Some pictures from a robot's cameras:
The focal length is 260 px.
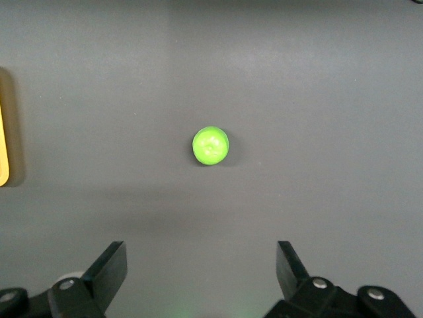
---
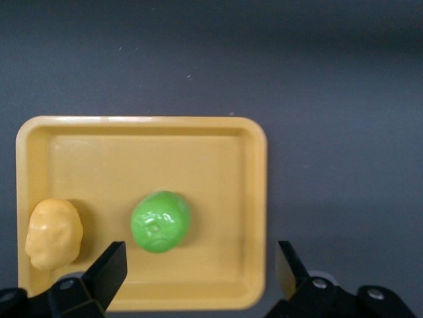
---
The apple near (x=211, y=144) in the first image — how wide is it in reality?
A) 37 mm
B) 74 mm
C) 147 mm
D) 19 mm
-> B)
